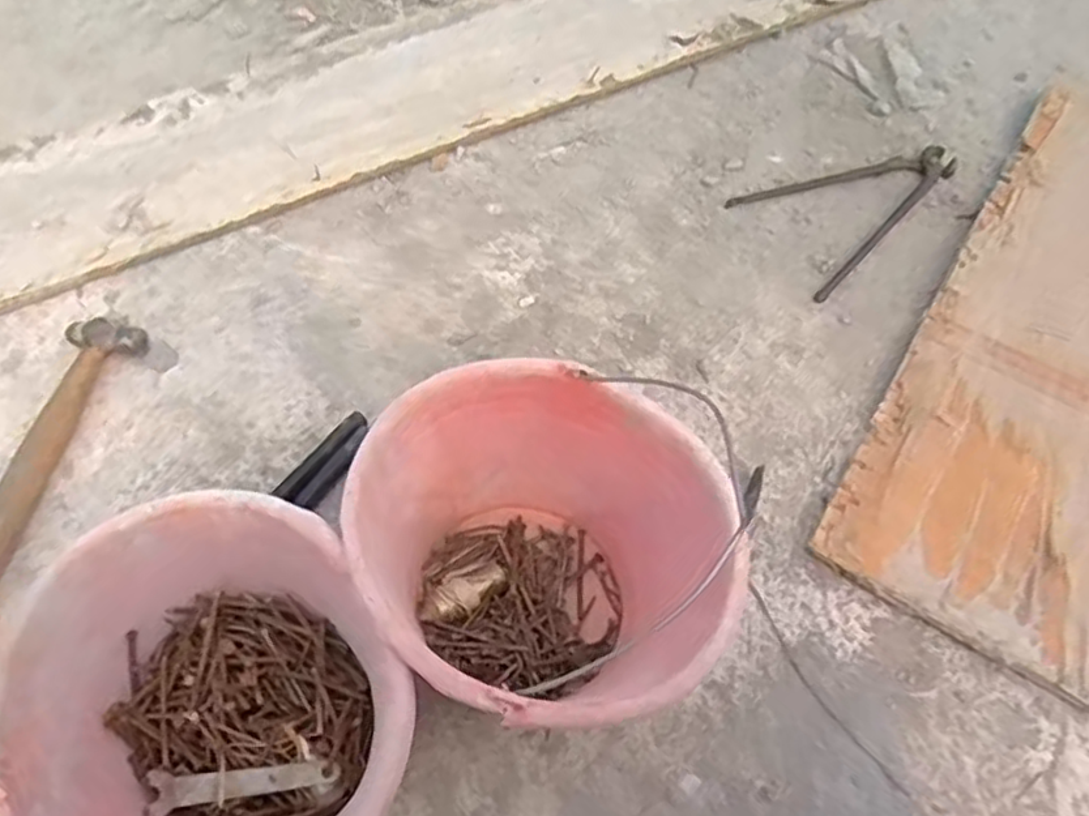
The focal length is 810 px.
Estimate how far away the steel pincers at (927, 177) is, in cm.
82.3
